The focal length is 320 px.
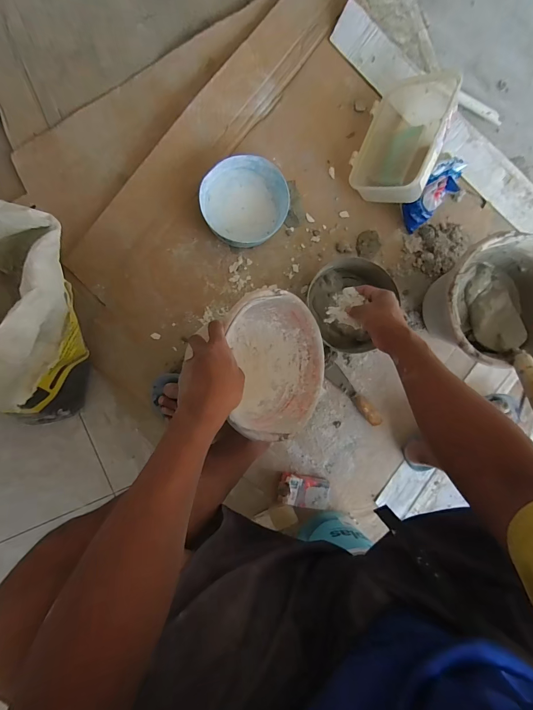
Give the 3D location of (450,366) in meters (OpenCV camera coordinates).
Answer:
(0.411, 0.025, 0.718)

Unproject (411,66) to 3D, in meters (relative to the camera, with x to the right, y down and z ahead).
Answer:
(0.308, -0.613, 0.685)

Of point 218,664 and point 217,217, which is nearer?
point 218,664

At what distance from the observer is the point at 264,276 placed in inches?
26.68

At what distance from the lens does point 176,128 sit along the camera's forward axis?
63.0cm

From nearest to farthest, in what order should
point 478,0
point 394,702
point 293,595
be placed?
point 394,702
point 293,595
point 478,0

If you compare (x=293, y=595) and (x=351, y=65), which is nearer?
(x=293, y=595)

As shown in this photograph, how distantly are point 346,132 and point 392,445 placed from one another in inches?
26.96

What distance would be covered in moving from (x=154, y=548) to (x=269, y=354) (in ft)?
1.430

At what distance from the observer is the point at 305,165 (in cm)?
68.4

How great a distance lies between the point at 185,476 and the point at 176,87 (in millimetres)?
736

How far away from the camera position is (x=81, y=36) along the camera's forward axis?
2.068 feet

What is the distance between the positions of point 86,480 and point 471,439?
67.4cm

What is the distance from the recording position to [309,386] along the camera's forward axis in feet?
1.970

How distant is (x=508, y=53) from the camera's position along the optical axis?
0.748 metres

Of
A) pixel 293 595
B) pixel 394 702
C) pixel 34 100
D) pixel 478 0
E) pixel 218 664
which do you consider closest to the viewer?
pixel 394 702

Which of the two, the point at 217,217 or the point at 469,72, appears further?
the point at 469,72

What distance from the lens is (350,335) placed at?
2.220ft

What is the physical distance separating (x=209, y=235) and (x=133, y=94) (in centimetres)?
31.2

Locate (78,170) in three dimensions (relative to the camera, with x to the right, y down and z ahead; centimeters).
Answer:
(-36.5, -35.8, 62.5)

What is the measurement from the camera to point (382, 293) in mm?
534

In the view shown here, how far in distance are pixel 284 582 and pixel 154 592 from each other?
0.201 meters

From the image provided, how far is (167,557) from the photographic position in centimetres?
25.8
